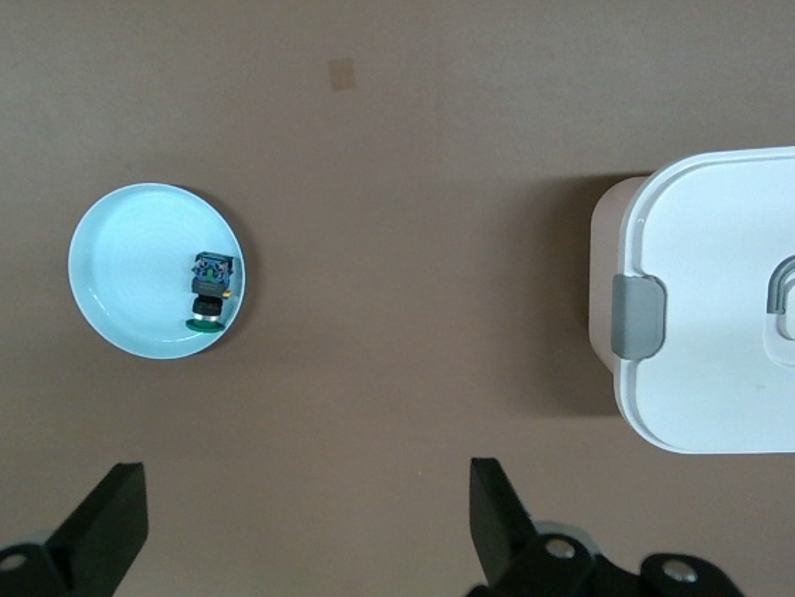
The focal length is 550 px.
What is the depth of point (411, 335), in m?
0.581
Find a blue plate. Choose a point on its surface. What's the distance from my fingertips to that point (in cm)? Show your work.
Where the fingertips would meet: pixel (311, 470), depth ≈ 16.4 cm
Blue plate: pixel (138, 238), depth ≈ 57.1 cm
Ahead = object depth - fingertip depth = 57.1 - 16.4 = 40.7 cm
Right of the fingertips ≈ -20.6 cm
Down from the fingertips ≈ -8.7 cm
Straight-line distance = √(ahead² + right² + down²) = √(40.7² + (-20.6)² + (-8.7)²) = 46.4 cm
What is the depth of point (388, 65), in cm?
53.1
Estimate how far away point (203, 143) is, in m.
0.553
